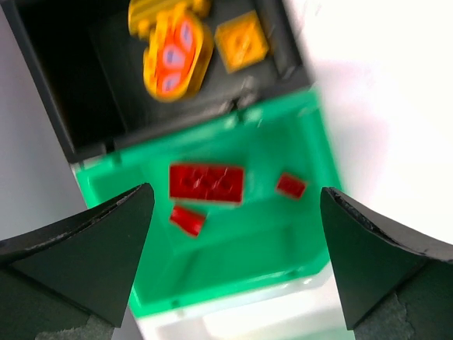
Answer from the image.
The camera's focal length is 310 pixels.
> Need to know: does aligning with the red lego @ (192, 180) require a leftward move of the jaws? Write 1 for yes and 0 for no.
1
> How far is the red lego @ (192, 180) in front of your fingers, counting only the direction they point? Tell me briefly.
Something like 6.8cm.
